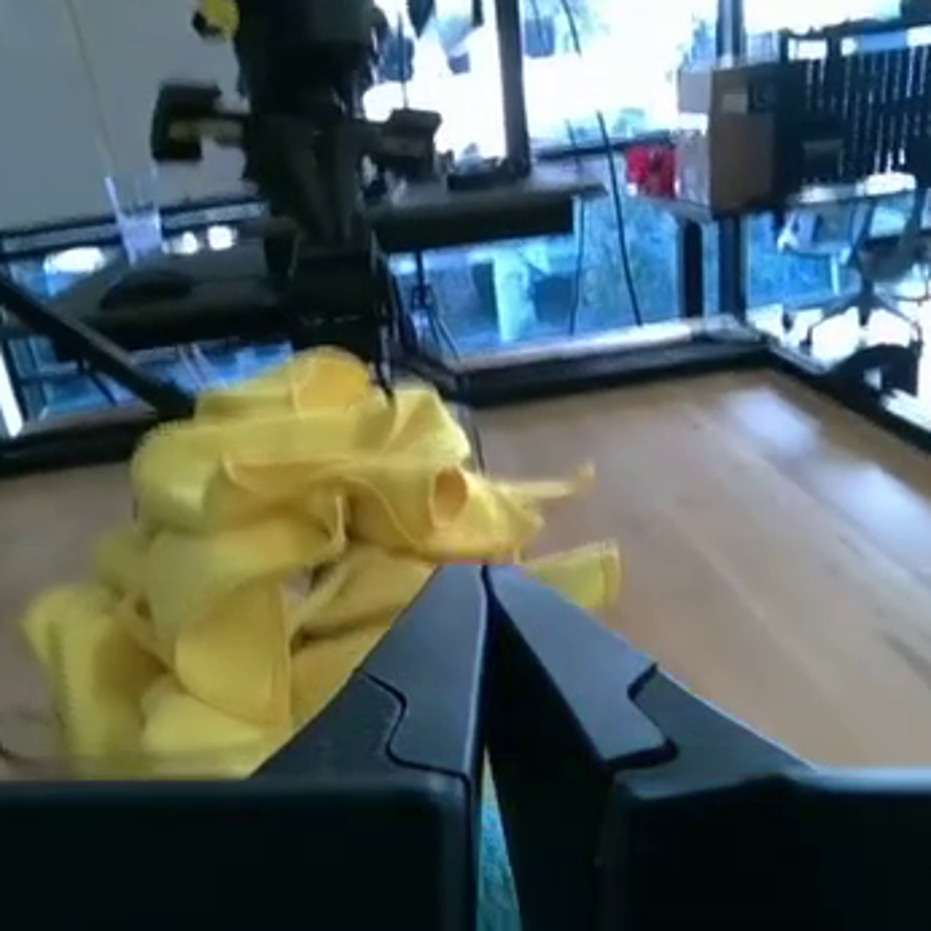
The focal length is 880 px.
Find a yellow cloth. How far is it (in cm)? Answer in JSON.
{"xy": [310, 491], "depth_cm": 28.9}
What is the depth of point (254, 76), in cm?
52.0
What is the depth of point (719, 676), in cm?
38.9
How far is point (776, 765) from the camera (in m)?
0.059
